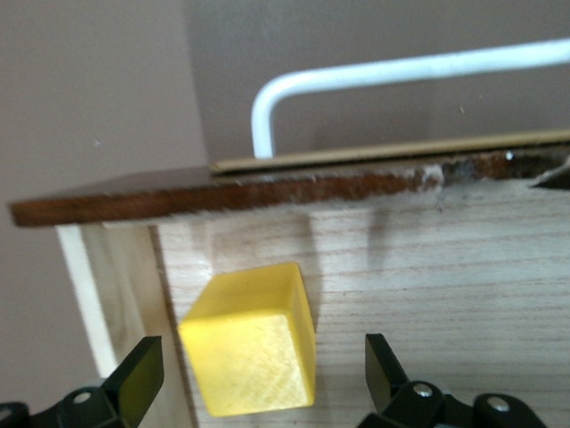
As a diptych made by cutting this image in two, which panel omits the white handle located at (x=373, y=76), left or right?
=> Left
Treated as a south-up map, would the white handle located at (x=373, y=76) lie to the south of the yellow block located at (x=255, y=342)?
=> Yes
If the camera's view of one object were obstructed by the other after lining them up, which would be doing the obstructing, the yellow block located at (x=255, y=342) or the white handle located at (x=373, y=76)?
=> The yellow block
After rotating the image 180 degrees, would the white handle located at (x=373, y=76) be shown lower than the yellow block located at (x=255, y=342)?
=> Yes
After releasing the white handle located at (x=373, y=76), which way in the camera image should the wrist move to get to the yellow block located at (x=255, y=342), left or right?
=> Left
